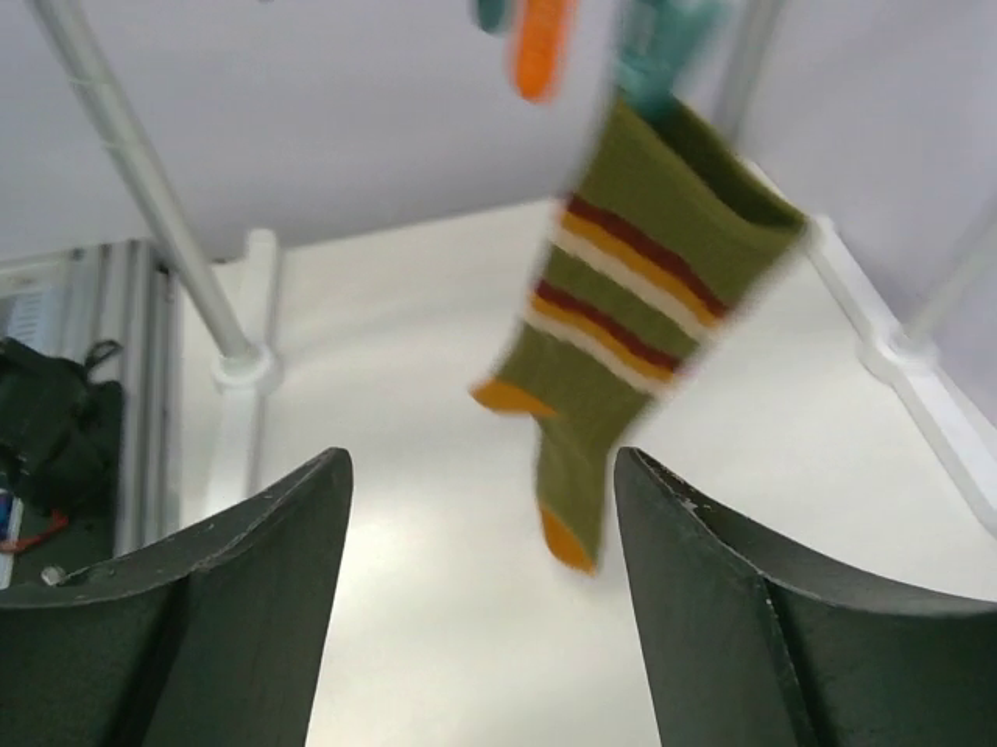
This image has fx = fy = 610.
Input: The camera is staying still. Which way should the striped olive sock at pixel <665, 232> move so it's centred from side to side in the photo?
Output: Left
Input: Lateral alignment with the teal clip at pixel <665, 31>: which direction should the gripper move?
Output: Right
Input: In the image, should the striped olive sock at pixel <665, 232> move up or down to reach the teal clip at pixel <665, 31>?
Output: Up
